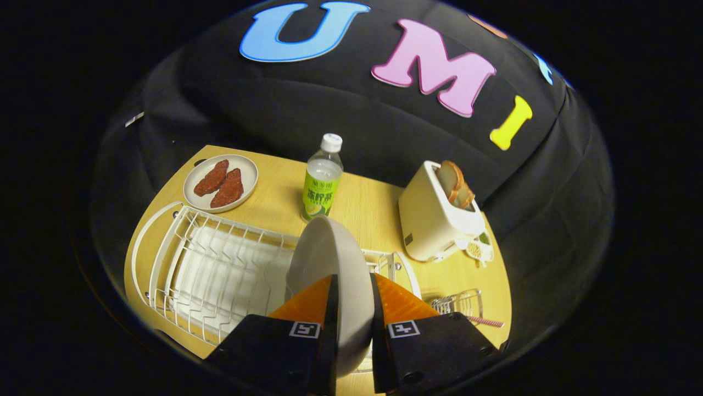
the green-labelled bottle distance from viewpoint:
26.1 cm.
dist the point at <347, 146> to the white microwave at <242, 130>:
White microwave not visible.
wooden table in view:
1.
